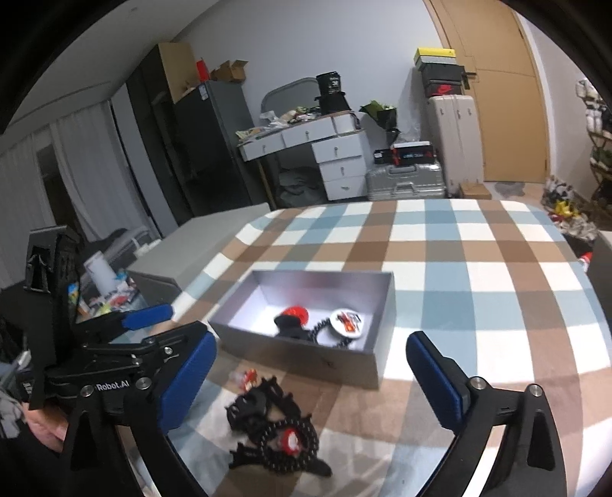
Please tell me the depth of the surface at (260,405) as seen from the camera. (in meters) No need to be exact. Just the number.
0.17

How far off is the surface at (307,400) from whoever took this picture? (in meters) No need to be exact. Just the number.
0.20

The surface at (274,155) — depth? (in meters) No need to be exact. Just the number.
2.08

